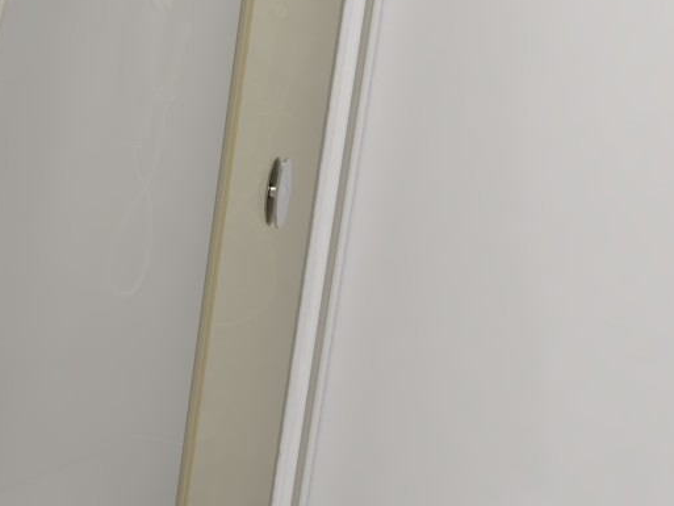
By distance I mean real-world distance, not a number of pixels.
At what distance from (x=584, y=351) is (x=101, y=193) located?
1.01 m

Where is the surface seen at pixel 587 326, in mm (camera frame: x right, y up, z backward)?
(432, -128, -2051)

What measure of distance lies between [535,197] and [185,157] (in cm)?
69

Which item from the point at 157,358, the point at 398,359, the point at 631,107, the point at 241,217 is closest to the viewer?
the point at 241,217

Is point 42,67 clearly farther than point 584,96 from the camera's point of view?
Yes

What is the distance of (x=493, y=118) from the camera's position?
6.85 feet

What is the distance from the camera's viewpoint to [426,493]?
2.18 meters

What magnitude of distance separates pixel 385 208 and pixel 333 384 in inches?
13.9

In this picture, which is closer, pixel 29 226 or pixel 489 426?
pixel 489 426

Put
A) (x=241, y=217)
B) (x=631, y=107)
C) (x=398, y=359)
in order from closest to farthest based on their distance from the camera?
(x=241, y=217)
(x=631, y=107)
(x=398, y=359)

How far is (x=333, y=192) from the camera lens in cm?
195

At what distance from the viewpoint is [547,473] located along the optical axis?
209 centimetres

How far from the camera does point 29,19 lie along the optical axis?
2.41m

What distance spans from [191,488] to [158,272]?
25.8 inches

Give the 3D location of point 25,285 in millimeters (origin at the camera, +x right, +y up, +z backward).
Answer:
(-669, -70, -2463)

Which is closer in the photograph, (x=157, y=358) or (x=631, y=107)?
(x=631, y=107)

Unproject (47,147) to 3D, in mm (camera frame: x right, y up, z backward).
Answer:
(-607, 221, -2419)

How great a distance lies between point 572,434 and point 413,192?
51cm

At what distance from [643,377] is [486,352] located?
0.89ft

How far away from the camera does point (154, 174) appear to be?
7.64 feet

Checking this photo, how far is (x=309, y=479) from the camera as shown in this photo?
88.0 inches

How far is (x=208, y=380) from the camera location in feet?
5.81

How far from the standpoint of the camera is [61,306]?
2.43 metres
